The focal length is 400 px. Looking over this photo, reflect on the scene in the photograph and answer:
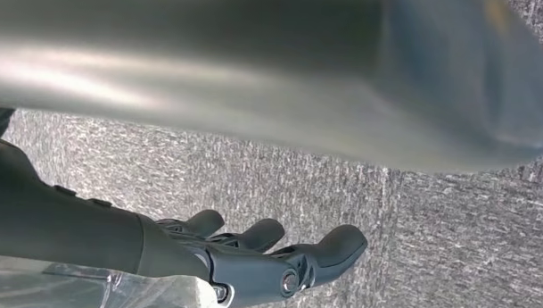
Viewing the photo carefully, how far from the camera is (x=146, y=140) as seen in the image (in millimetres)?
1046

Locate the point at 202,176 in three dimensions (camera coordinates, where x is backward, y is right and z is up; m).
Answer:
(-0.956, -0.165, -0.053)

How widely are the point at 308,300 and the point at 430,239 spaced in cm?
29.7

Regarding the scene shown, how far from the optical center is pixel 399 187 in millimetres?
704

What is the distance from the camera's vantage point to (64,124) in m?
1.242

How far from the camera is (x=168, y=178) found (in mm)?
1025

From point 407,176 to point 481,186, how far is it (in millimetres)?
114

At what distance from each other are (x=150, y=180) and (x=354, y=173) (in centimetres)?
57.5

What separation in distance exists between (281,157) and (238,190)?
143mm

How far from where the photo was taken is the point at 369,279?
768mm

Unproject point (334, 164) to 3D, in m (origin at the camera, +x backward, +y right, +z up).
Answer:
(-0.765, 0.120, -0.020)

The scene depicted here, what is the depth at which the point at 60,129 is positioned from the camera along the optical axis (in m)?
1.264

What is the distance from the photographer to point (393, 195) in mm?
713

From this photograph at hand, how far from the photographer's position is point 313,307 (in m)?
0.846

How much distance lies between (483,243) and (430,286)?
0.403 feet

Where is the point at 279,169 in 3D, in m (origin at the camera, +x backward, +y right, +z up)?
(-0.833, 0.016, -0.031)

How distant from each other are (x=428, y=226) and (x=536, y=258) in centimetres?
15.7

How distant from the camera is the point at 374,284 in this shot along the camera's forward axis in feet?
2.506
